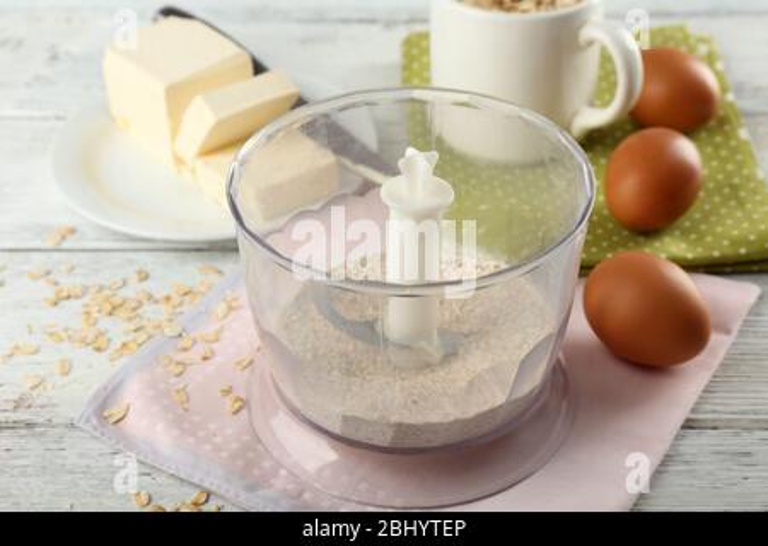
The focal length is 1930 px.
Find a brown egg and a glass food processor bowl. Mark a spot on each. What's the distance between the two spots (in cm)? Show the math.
Brown egg: at (645, 309), depth ≈ 80.0 cm
Glass food processor bowl: at (376, 311), depth ≈ 76.5 cm
Difference across the image ≈ 11.2 cm
Depth difference = 80.0 − 76.5 = 3.5 cm
Distance = √(difference across the image² + depth difference²) = √(11.2² + 3.5²) = 11.7 cm
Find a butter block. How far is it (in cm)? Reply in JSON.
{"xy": [168, 79], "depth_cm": 96.8}
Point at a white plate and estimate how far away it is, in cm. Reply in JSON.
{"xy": [139, 180], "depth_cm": 96.7}
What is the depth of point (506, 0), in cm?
96.5
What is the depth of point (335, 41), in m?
1.109
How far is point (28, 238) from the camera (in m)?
0.928
